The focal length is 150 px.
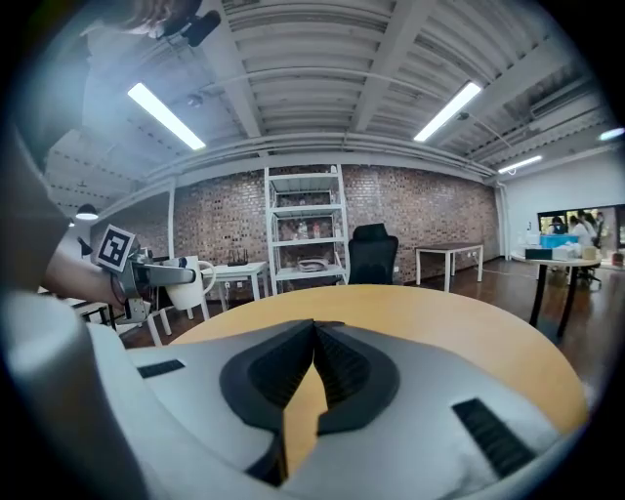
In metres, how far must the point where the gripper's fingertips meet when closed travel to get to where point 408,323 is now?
0.368

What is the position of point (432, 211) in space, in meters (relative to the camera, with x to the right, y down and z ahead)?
(2.377, -0.753, 2.494)

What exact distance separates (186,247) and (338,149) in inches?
129.94

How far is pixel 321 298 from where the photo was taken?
606 mm

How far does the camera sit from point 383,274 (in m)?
1.268

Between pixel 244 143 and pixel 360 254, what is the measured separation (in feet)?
7.171

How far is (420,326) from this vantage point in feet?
0.989

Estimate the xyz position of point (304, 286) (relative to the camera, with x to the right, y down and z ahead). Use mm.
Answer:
(-170, 622, 2371)

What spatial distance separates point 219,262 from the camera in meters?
2.279

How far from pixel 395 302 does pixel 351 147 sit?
2.469 m

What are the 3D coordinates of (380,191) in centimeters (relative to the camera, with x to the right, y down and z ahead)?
(116.7, -100.8, 241.1)

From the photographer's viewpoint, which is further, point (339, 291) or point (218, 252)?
point (218, 252)

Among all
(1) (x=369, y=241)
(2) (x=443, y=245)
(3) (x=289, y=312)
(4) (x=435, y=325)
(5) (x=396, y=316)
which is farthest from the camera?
(2) (x=443, y=245)

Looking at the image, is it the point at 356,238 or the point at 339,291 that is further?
the point at 356,238

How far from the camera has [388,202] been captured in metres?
2.424

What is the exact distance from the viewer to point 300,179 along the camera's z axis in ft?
5.806

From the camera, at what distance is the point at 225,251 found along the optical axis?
228.5 cm

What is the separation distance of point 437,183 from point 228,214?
4.222m

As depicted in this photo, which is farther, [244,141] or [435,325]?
[244,141]

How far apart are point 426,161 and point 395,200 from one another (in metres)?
1.326

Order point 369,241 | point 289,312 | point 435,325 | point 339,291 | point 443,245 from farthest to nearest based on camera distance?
point 443,245 → point 369,241 → point 339,291 → point 289,312 → point 435,325

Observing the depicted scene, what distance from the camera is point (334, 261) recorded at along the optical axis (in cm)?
237.8

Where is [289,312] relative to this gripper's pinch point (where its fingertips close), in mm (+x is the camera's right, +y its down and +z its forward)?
(-81, 174, 388)

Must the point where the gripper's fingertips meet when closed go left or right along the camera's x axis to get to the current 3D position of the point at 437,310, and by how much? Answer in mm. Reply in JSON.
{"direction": "right", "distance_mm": 369}

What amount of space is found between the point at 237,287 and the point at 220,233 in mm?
961

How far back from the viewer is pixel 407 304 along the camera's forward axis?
1.403 ft

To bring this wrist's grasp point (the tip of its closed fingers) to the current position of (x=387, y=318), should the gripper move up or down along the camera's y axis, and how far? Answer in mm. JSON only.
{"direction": "down", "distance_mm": 149}
